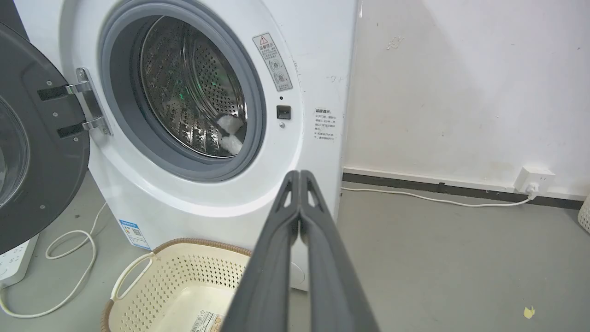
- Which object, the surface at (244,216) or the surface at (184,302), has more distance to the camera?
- the surface at (184,302)
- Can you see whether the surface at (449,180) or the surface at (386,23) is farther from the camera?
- the surface at (449,180)
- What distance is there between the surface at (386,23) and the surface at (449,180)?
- approx. 24.1 inches
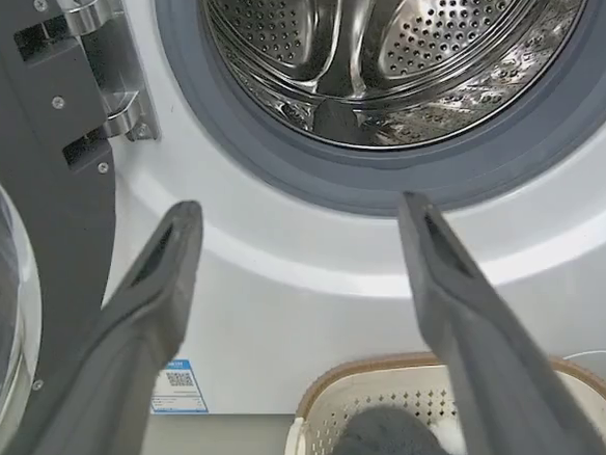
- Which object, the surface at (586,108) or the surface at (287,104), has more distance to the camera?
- the surface at (287,104)
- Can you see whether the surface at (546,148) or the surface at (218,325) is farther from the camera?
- the surface at (218,325)
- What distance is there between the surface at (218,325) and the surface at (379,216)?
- approx. 7.8 inches
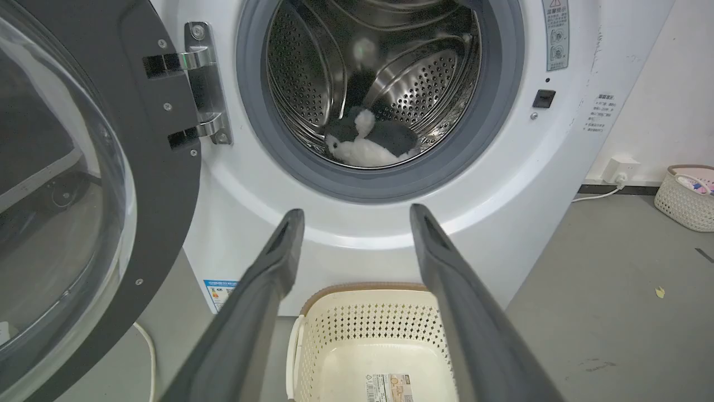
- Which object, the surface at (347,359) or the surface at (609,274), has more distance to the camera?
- the surface at (609,274)
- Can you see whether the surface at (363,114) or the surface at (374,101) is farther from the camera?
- the surface at (374,101)
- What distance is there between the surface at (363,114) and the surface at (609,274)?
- approx. 31.6 inches
